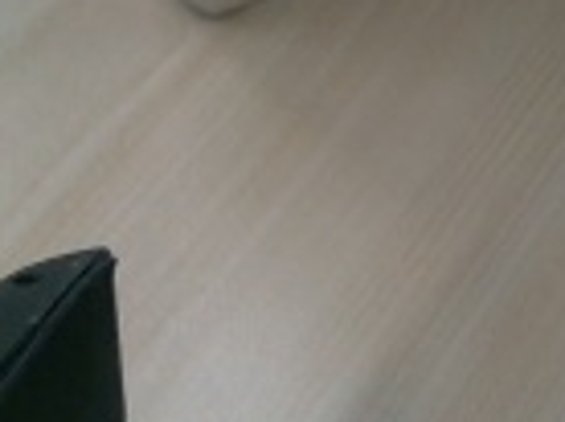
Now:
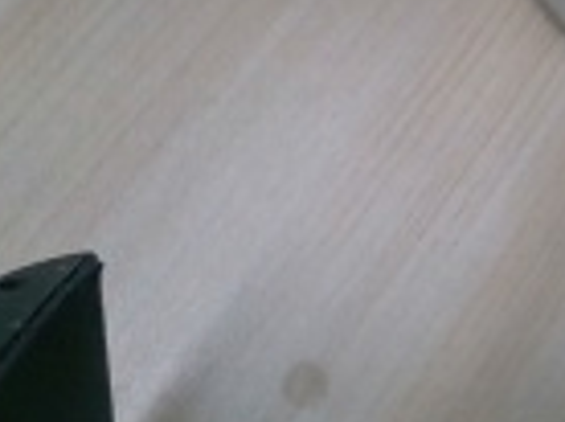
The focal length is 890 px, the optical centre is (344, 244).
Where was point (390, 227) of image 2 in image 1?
[347, 394]
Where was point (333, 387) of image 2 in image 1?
out of view
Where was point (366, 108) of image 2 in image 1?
[330, 292]
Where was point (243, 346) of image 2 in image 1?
out of view
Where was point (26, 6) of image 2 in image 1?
[55, 211]
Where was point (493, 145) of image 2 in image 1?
[436, 322]
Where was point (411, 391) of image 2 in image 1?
out of view
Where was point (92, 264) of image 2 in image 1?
on the gripper
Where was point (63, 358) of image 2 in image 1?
on the gripper
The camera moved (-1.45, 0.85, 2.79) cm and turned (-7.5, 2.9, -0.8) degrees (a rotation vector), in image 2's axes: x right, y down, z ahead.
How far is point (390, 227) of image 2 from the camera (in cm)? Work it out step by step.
In image 1: (347, 394)
Lens distortion: small
Without the rotation = (347, 394) rotated by (7.5, -2.9, 0.8) degrees = (301, 276)
Parallax in x = 301 - 390 = -89 px
Pixels from centre = 301 - 344 = -43 px
Depth = (focal length * move right - pixels from centre * move ahead) / parallax = (890 * (-1.45) - (-43) * 2.79) / (-89) = (-1290.5 - (-119.97)) / (-89) = -1170.53 / (-89) = 13.2 cm
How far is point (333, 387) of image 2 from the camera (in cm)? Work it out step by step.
In image 1: out of view, so can't triangulate
Depth by eye ~ 12.3 cm
